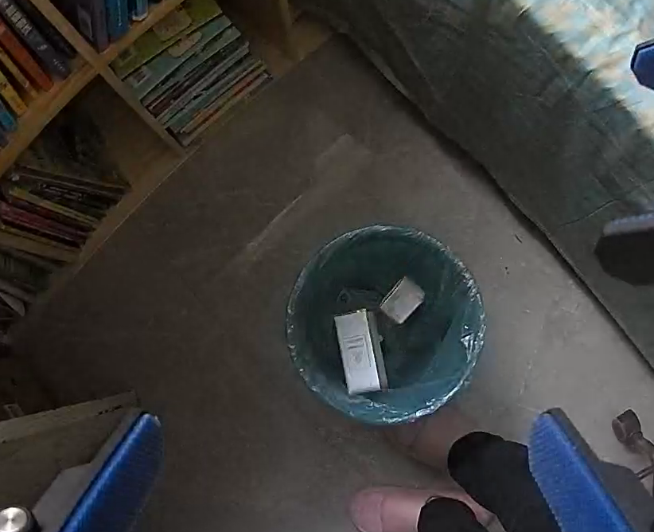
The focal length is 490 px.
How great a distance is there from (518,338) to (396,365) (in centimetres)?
24.5

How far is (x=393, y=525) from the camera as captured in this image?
0.747 m

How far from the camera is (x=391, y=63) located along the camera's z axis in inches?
31.20

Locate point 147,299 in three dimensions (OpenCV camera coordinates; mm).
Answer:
(-334, 58, 871)

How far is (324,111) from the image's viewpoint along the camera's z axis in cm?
90.4

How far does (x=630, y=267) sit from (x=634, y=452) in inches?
36.52

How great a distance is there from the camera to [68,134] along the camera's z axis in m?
0.815

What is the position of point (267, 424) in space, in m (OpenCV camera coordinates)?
(-0.106, 0.276, 0.829)

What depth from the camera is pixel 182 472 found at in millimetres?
817

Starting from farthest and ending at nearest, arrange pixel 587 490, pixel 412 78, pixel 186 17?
pixel 412 78, pixel 186 17, pixel 587 490

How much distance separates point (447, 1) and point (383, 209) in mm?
407

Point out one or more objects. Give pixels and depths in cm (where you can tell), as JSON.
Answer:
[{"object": "long white box", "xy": [360, 352]}, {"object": "wooden bookshelf", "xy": [90, 57], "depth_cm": 52.0}, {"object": "bed", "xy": [583, 33], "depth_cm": 44.4}, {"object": "smaller grey box", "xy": [402, 298], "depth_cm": 76.0}, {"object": "teal liner", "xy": [321, 304], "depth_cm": 69.1}]

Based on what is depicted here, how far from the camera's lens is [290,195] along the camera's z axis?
0.888m

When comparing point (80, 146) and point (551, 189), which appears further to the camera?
point (80, 146)

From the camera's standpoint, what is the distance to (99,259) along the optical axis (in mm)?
886

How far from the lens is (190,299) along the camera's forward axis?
2.849 feet

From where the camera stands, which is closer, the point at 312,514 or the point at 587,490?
the point at 587,490

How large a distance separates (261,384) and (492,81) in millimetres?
617
